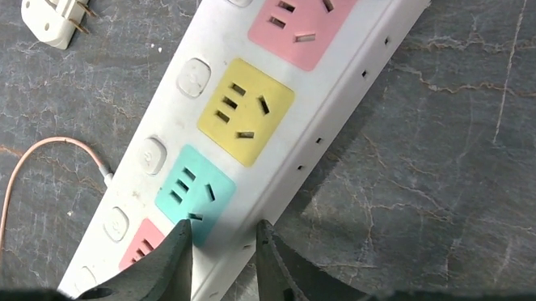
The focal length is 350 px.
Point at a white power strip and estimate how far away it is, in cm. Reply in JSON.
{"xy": [255, 100], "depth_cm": 13.8}
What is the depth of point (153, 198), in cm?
16.4
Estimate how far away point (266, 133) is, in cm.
13.6
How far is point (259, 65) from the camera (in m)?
0.137
